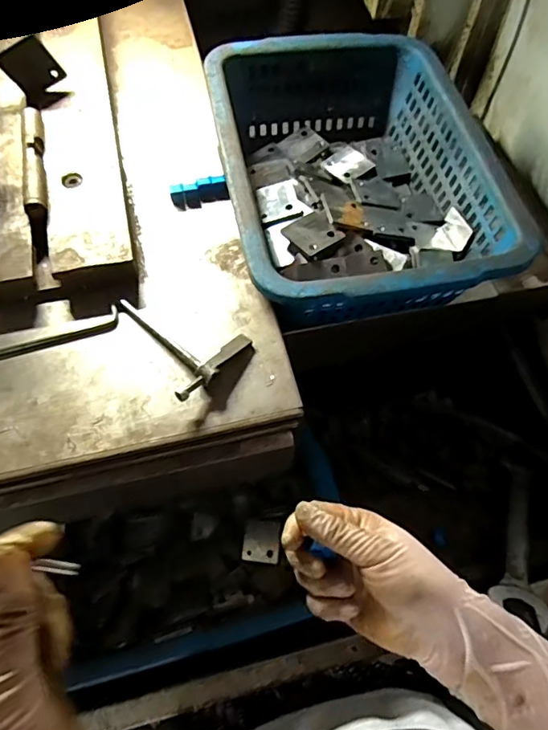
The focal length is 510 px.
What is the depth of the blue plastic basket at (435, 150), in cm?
51.6
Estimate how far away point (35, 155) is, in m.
0.43
